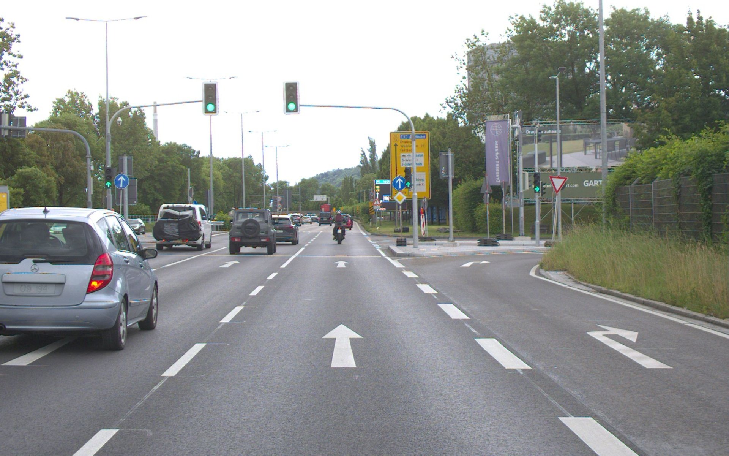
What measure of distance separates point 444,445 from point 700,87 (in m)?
68.6

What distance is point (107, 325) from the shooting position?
43.4 ft

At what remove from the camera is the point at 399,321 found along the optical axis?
61.4ft

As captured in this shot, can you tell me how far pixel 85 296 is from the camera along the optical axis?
13.2 meters

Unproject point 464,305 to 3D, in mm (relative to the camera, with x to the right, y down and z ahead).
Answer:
(1734, 1374, 21973)

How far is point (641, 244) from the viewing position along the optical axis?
29.5 metres

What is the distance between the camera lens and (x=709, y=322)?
19.5 m

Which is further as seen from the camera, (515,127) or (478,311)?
(515,127)

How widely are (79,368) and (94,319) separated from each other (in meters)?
0.54

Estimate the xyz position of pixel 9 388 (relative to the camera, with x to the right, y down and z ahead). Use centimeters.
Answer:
(-306, 142, 1128)

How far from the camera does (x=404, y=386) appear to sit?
11.6 meters

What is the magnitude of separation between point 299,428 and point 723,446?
2.92 metres

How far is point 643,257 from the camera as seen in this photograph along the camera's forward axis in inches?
1154

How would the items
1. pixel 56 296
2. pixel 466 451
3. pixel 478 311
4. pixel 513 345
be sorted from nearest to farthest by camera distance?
pixel 466 451, pixel 56 296, pixel 513 345, pixel 478 311

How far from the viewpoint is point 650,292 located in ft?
82.9

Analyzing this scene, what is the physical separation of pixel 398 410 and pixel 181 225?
1594 inches

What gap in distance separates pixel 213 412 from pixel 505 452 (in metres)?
2.71

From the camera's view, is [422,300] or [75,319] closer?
[75,319]

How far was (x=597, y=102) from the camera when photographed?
78.2 metres

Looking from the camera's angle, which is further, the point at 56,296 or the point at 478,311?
the point at 478,311

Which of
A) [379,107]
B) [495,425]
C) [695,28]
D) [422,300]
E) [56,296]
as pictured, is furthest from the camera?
[695,28]

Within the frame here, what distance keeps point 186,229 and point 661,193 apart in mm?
22121

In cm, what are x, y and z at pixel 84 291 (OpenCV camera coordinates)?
(-282, 69, 1323)
